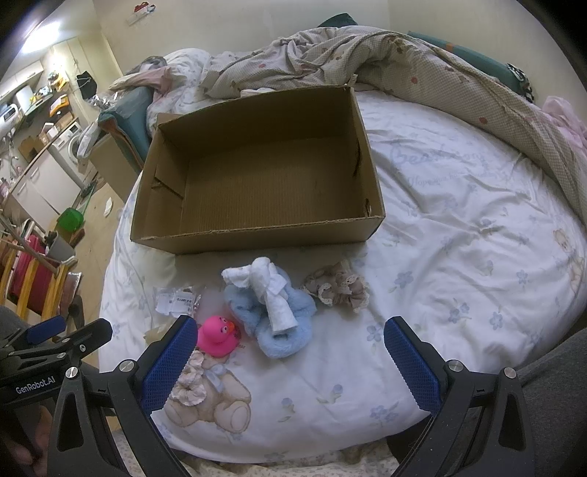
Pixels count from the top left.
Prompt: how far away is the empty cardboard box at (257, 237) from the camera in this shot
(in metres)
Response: 0.231 metres.

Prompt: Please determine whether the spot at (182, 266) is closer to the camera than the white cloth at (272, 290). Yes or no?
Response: No.

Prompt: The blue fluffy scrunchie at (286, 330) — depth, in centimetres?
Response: 19.1 centimetres.

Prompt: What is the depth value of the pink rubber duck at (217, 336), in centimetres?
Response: 20.7 centimetres.

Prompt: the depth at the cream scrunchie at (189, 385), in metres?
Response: 0.195 metres.

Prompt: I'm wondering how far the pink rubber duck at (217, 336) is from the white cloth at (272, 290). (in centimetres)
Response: 7.8 centimetres.

